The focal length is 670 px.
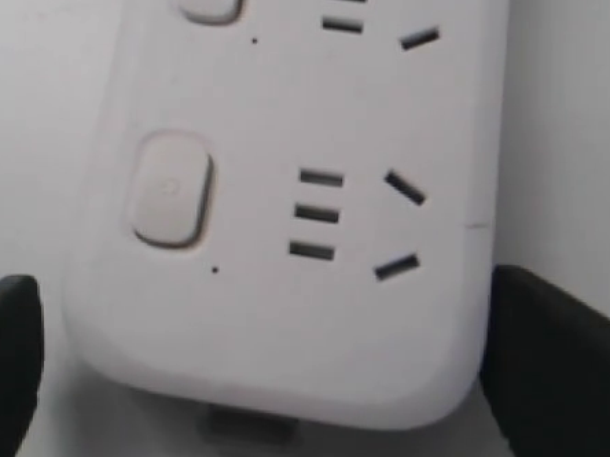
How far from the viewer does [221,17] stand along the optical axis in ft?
0.393

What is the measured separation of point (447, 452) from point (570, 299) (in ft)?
0.148

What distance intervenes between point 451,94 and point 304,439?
0.235ft

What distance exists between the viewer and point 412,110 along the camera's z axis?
11.9 cm

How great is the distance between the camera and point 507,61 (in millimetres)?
155

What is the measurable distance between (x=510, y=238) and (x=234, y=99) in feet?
0.222

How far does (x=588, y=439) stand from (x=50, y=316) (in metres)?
0.098

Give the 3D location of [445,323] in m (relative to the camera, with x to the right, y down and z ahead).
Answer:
(0.022, 0.015, 0.112)

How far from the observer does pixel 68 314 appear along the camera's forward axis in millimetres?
109

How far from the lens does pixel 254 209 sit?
11.3cm

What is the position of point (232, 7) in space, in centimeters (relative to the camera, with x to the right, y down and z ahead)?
(-1.3, -4.0, 12.0)

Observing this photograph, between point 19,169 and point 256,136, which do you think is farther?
point 19,169

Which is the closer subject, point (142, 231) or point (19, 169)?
point (142, 231)

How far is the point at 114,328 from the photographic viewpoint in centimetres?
10.8

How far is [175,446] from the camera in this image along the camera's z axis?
5.31 inches

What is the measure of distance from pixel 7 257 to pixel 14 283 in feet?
0.090

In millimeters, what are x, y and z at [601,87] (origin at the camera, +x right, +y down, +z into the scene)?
(66, -32, 155)

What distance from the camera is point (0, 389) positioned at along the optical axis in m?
0.107

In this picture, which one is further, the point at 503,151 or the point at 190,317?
the point at 503,151

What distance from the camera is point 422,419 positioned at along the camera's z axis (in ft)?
0.361
